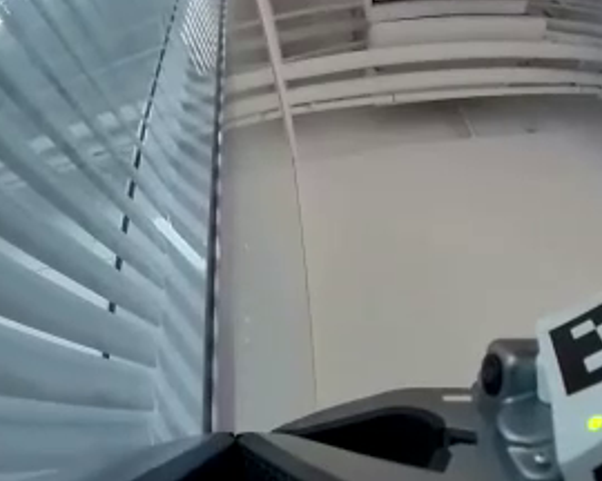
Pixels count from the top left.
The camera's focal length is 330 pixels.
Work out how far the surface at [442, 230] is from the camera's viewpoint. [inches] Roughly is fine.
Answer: About 73 in from the camera.
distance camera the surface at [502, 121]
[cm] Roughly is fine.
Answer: The camera is 220 cm from the surface at [502, 121].
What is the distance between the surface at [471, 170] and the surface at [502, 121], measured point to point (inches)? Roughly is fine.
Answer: Roughly 22 in in a straight line.
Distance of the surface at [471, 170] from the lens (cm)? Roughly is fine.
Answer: Looks like 202 cm.
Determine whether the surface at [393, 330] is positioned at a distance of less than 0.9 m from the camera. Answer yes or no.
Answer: No.
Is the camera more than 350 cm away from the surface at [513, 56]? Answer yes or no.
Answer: No.
